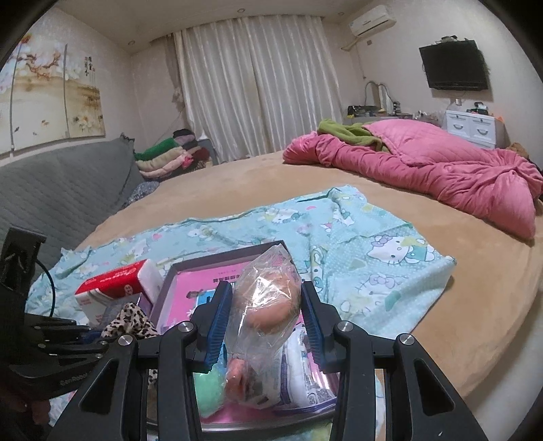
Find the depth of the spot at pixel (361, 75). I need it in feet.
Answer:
7.7 feet
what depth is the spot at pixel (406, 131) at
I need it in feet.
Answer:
2.4 feet
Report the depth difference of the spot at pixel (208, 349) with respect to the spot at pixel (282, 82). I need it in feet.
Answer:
-7.6 feet
